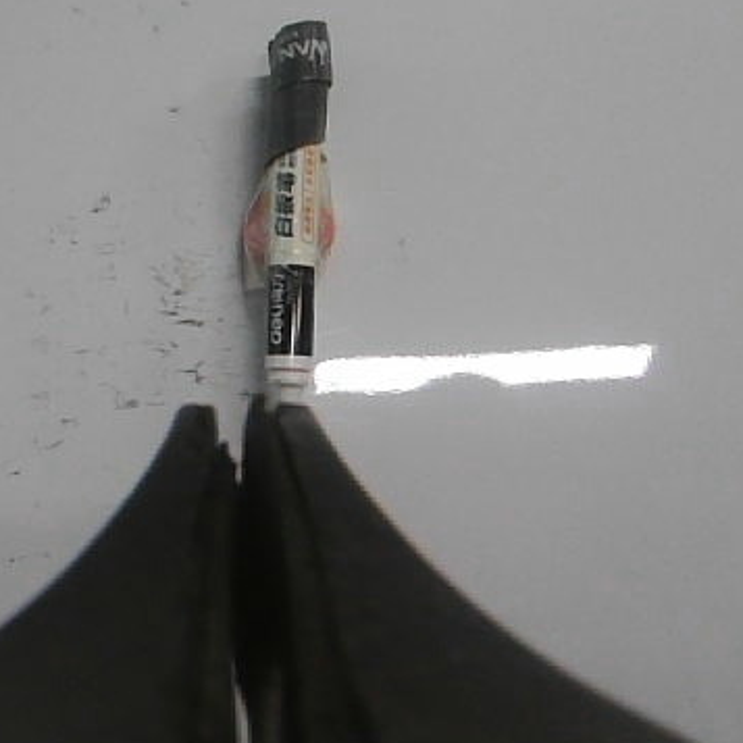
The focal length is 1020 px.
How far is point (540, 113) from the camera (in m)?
0.351
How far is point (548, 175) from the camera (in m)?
0.347
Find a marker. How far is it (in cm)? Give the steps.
Position in the image: (292, 223)
Edge pixels: (248, 214), (331, 214)
Apparent size = 331 - 248 = 83 px
Physical size ~ 2.7 cm
Distance = focal length * physical size / apparent size = 1020 * 2.7 / 83 = 33.2 cm
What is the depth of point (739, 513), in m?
0.327
